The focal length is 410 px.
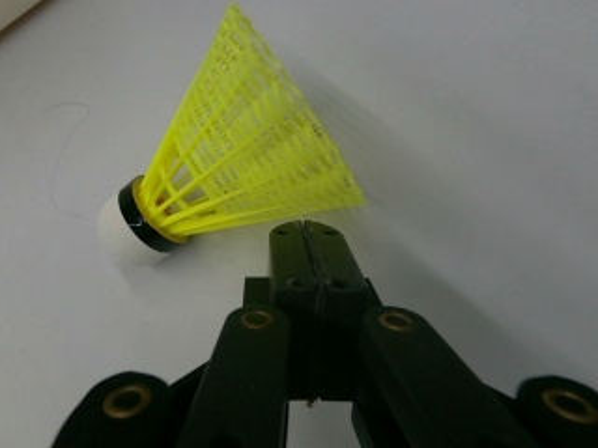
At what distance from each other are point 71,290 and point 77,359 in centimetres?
2.6

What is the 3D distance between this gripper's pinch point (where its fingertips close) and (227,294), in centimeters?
3.4

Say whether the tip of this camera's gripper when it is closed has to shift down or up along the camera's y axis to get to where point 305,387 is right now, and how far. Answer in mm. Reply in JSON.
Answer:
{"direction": "down", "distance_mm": 23}

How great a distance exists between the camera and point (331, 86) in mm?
158

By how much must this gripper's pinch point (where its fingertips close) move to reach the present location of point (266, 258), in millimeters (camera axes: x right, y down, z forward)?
(-9, 5, 23)

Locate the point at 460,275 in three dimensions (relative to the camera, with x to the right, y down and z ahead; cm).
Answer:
(4.7, 1.5, 12.5)

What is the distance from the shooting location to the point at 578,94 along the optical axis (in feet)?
0.463

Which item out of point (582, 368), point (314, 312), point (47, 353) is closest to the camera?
point (314, 312)

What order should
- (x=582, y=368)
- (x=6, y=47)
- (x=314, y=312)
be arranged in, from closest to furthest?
(x=314, y=312)
(x=582, y=368)
(x=6, y=47)

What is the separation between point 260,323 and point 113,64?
0.167m

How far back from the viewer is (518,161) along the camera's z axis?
0.136 meters

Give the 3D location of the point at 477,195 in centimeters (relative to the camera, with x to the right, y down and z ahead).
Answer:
(5.6, -0.9, 13.3)

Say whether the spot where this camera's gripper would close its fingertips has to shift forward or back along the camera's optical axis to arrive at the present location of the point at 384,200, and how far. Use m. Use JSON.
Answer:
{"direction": "forward", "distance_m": 0.025}

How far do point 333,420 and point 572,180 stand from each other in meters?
0.101

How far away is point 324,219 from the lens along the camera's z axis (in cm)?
13.9

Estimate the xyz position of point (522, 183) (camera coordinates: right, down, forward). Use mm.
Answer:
(69, -12, 133)

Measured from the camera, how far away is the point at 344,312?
72 mm

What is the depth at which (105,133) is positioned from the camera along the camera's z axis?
6.58 inches

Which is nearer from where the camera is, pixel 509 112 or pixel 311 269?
pixel 311 269

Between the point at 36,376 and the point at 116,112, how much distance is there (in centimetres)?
10.9

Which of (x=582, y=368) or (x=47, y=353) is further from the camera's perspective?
(x=47, y=353)

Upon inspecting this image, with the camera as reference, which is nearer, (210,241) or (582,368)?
(582,368)

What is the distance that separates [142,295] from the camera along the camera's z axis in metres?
0.137

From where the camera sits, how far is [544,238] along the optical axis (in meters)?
0.125

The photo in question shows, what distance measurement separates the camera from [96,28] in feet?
0.633

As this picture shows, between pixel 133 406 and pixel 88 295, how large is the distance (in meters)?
0.103

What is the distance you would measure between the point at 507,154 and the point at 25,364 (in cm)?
17.8
